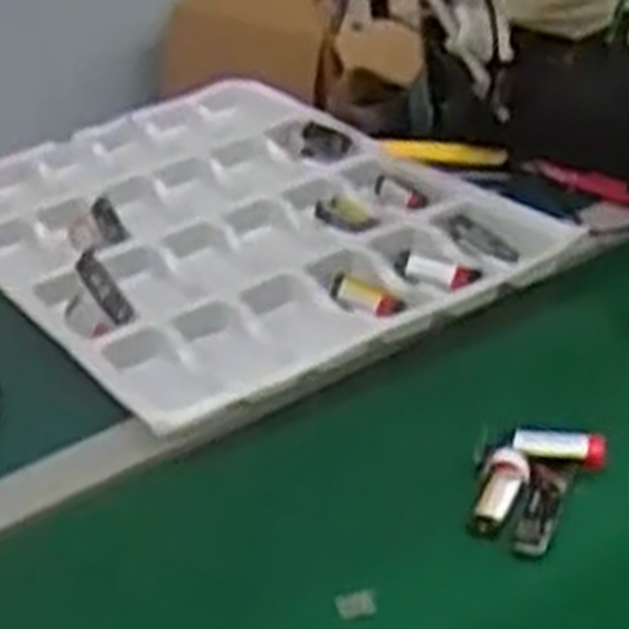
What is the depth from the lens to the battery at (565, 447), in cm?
77.4
